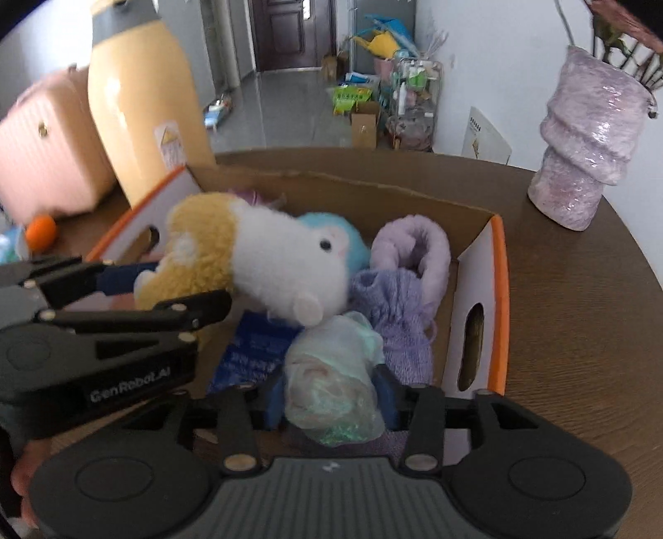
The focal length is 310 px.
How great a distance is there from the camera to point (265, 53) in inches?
128.13

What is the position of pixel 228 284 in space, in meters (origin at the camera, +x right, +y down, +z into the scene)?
(-0.057, -0.008, 0.161)

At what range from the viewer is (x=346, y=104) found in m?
2.154

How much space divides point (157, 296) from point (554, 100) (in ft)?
1.512

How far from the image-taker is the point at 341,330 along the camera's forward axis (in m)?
0.148

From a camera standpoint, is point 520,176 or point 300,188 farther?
point 520,176

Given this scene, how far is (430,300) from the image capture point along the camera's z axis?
0.204m

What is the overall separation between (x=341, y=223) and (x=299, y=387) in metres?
0.180

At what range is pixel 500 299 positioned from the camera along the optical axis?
0.183 metres

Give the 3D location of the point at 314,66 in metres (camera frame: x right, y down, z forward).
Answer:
(-0.269, -3.285, 3.437)

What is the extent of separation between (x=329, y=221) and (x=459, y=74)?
4.838 ft

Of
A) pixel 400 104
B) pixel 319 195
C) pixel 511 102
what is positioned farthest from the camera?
pixel 400 104

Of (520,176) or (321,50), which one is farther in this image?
(321,50)

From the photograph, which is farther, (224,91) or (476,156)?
(224,91)

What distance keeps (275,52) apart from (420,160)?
4429mm

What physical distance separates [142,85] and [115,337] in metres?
0.308

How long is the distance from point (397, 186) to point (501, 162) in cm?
76.5

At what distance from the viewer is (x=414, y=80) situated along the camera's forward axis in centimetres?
136.9

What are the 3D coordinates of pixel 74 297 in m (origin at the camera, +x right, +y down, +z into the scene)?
(-0.158, -0.001, 0.138)

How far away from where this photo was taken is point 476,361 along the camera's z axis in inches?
7.40

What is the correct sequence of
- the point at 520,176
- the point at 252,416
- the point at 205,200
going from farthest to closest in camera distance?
the point at 520,176 → the point at 205,200 → the point at 252,416

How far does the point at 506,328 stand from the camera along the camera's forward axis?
169 mm

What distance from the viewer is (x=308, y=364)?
0.126 m
